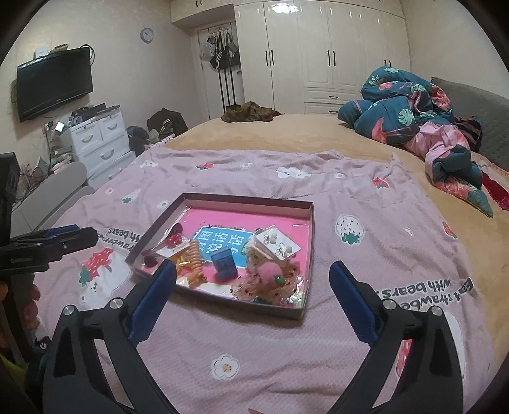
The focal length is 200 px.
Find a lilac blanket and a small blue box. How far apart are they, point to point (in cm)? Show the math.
Lilac blanket: pixel (212, 358), depth ≈ 18.8 cm
Small blue box: pixel (221, 258), depth ≈ 27.8 cm
Gap across the image ≈ 11.5 cm
Depth gap = 27.8 - 18.8 = 9.0 cm
Total distance = sqrt(gap across the image^2 + depth gap^2) = sqrt(11.5^2 + 9.0^2) = 14.6 cm
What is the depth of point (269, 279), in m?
0.23
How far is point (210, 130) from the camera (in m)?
1.20
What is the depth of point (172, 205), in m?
0.42
